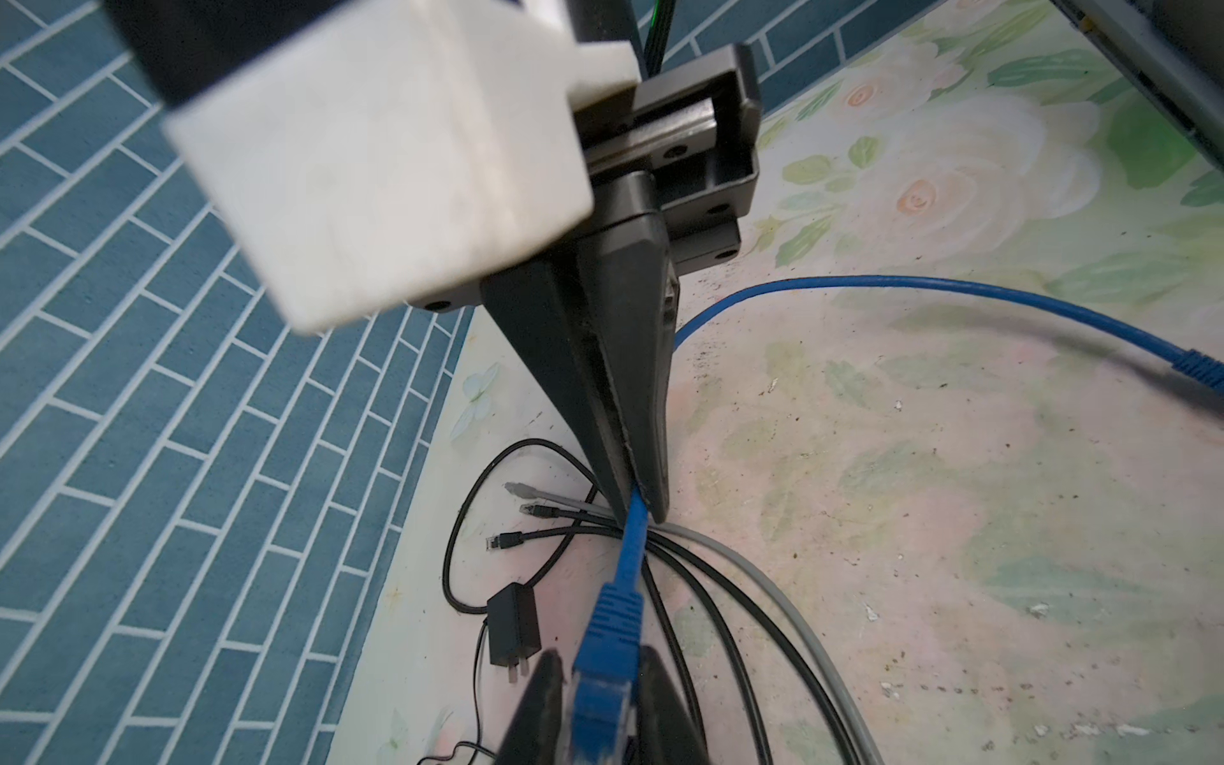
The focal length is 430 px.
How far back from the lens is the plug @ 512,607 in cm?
That's 34.7 centimetres.
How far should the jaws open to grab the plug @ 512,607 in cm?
Close to 4.1 centimetres.
